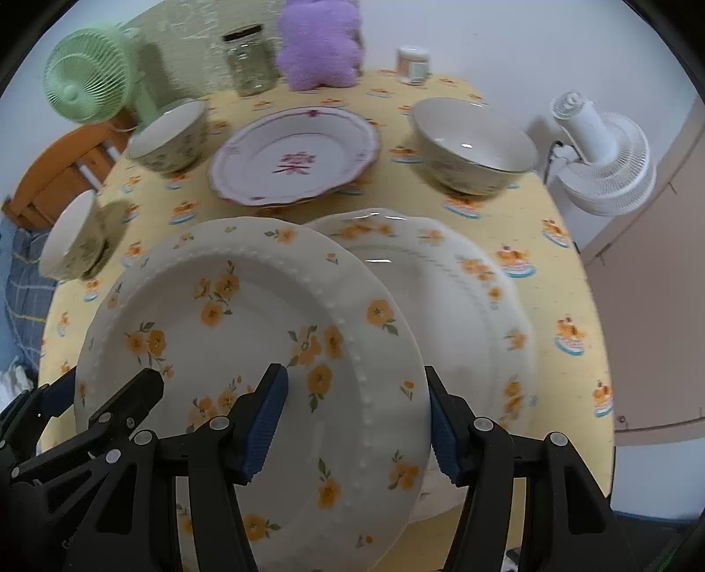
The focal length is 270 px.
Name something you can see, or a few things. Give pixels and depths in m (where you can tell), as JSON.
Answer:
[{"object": "pink-patterned plate", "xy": [294, 157], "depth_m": 0.267}, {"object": "white fan", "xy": [603, 154]}]

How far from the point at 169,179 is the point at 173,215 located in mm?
84

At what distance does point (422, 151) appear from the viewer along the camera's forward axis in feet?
0.681

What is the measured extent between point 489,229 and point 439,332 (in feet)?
0.416

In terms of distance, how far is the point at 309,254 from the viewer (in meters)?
0.123

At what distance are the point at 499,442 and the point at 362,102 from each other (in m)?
0.426

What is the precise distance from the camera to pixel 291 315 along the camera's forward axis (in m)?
0.128

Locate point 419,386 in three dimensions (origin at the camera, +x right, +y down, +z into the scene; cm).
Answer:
(2.6, 3.2, 9.5)

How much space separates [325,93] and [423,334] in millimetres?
403

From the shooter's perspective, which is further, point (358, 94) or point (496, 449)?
point (358, 94)

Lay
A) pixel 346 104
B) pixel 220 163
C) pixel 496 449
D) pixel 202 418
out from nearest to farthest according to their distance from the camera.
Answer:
1. pixel 496 449
2. pixel 202 418
3. pixel 220 163
4. pixel 346 104

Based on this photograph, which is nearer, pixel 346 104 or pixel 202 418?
pixel 202 418

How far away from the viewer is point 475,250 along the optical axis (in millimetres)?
180

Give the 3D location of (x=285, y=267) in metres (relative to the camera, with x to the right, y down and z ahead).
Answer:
(-0.030, -0.016, 0.122)

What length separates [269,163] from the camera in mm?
265

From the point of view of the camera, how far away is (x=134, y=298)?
0.406 ft

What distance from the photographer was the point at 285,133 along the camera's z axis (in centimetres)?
28.0

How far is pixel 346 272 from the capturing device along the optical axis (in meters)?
0.118
